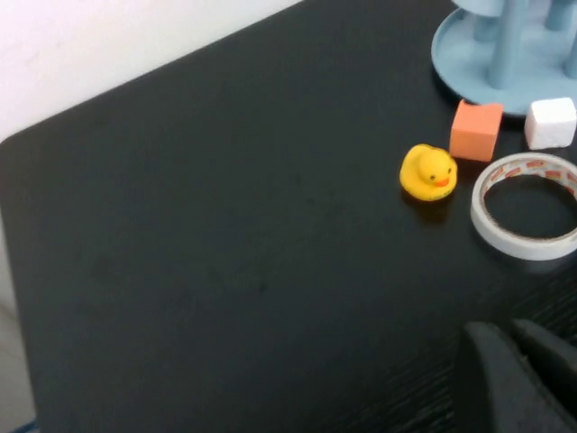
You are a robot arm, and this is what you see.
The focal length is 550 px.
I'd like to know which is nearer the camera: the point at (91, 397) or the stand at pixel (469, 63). The nearer one is the point at (91, 397).
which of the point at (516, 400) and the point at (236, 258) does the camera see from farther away The point at (236, 258) is further away.
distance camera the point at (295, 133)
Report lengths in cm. Somewhere near 53.4 centimetres.
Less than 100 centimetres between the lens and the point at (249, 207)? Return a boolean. True
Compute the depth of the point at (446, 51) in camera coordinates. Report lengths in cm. 55.8 centimetres from the camera.
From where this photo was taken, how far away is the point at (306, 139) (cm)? I'd say 52.7 centimetres.
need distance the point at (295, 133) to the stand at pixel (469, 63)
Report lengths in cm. Around 18.5 centimetres, point to point.
